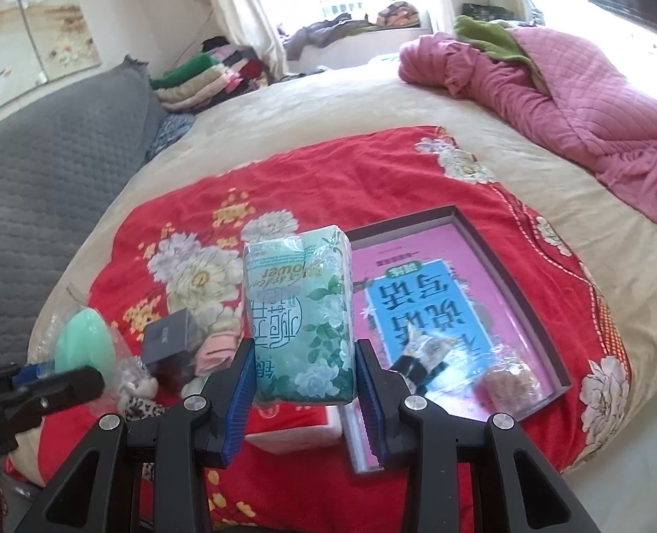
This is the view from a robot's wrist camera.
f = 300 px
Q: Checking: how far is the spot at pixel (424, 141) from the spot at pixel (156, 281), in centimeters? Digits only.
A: 64.9
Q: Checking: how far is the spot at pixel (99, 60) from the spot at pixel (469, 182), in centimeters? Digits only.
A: 213.9
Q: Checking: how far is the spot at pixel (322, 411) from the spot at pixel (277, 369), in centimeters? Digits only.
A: 12.9
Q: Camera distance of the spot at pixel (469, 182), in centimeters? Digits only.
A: 48.0
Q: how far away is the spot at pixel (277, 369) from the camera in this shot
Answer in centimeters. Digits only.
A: 10.6
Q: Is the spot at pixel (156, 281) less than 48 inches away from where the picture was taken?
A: Yes.
